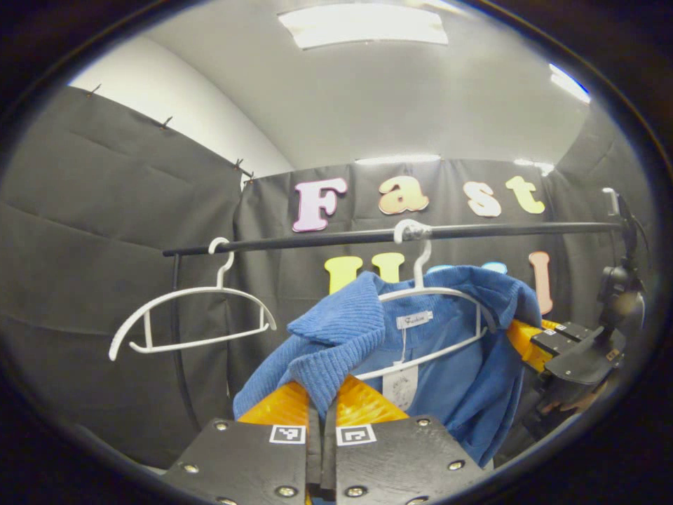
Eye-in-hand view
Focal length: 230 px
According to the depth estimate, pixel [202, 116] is 1.090 m from the camera.
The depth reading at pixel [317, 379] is 0.097 m.
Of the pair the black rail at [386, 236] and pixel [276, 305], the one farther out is pixel [276, 305].
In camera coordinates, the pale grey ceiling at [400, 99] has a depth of 1.548 m.
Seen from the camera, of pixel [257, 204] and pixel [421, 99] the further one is pixel [421, 99].
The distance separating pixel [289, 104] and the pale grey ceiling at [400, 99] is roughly 1.046 m.
